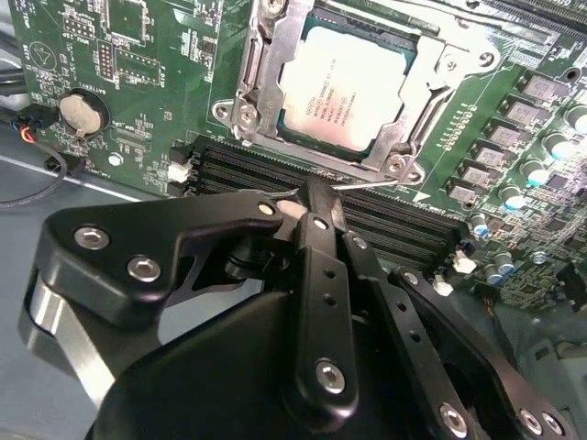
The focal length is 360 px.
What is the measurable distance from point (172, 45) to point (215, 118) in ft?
0.12

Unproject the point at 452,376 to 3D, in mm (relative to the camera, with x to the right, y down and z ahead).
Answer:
(44, 43, 98)

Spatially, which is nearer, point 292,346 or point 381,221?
point 292,346

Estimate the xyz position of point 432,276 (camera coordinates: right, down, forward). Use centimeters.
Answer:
(7.7, 3.2, 19.8)

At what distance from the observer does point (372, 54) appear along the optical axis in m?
0.14

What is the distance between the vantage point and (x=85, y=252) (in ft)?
0.22

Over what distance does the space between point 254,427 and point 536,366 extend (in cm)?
18.1

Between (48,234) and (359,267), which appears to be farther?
(359,267)

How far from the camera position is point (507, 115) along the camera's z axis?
0.465 feet

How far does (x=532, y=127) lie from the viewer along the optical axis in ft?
0.49

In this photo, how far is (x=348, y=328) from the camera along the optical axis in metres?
0.08

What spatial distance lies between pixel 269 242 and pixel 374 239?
106 mm

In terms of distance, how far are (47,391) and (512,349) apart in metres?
0.21

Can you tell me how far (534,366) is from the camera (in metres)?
0.18

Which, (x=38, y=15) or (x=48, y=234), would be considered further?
(x=38, y=15)

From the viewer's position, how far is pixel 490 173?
166 millimetres

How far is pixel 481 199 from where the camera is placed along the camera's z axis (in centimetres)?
17.6

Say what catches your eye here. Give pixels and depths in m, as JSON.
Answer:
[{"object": "green motherboard", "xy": [148, 82], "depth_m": 0.164}, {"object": "cpu", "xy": [348, 87], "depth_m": 0.144}]
